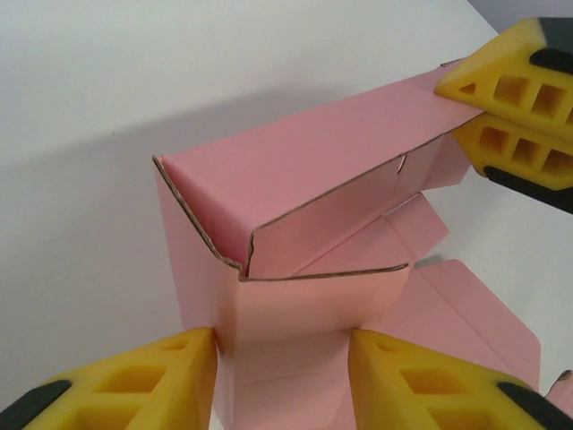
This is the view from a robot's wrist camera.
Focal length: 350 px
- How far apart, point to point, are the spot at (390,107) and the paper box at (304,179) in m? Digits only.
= 0.060
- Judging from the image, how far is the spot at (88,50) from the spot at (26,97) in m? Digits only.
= 0.051
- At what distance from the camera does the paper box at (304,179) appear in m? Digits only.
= 0.093
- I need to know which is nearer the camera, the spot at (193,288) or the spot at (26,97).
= spot at (193,288)
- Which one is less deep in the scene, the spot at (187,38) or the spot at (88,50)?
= spot at (88,50)
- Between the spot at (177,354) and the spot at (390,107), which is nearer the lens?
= spot at (177,354)
